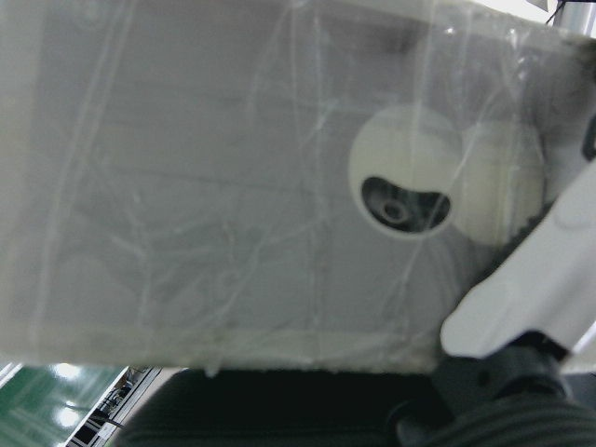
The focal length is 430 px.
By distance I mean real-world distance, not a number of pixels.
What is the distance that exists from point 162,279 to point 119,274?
0.021 m

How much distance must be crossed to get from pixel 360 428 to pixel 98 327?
136 mm

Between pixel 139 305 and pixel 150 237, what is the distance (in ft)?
0.112

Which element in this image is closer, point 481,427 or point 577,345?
point 481,427

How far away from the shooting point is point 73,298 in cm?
21.0

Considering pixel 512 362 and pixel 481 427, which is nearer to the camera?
pixel 481 427

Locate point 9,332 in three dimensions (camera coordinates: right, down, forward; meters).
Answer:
(-0.138, 0.051, 0.205)

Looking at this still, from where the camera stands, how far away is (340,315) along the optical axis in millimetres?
229

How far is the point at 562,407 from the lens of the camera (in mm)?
171

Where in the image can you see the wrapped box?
[243,178]

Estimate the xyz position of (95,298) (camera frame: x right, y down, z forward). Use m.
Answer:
(-0.100, 0.035, 0.211)

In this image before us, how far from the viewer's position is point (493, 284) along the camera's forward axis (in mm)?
227

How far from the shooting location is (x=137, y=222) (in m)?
0.219

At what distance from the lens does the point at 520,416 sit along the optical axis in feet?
0.559

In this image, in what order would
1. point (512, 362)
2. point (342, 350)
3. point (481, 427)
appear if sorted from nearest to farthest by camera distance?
1. point (481, 427)
2. point (512, 362)
3. point (342, 350)

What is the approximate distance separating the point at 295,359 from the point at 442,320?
0.084 m

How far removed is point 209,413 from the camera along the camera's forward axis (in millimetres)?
218

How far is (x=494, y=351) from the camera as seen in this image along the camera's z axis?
0.210 metres
